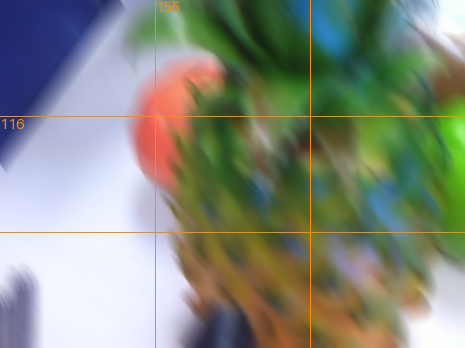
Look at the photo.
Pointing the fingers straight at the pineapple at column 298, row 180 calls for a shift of 1.5 centimeters to the right and 0.1 centimeters up.
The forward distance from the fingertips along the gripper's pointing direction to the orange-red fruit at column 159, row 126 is 14.8 centimeters.
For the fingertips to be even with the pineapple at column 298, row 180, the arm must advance 4.1 centimeters.
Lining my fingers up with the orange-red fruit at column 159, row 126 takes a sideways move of 5.0 centimeters to the left.
